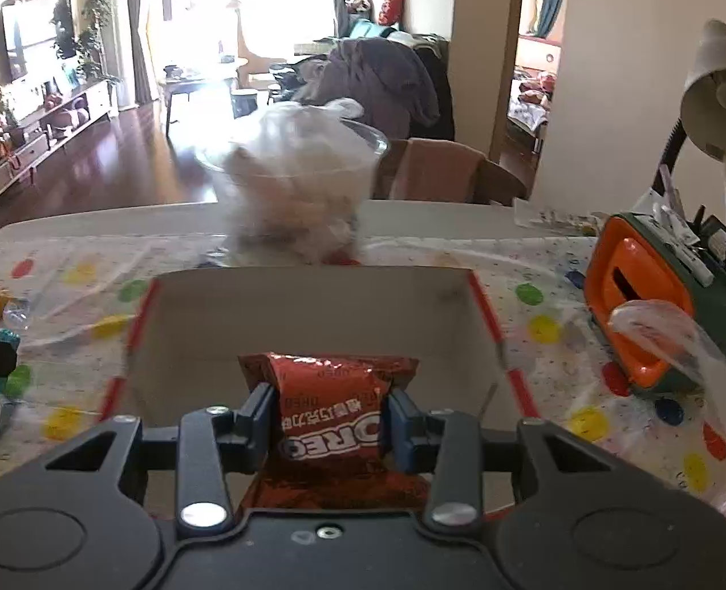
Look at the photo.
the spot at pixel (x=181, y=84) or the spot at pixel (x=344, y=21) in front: The spot at pixel (x=181, y=84)
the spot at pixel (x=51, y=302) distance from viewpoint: 1.5 feet
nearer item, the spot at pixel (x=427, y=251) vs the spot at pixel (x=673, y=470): The spot at pixel (x=673, y=470)
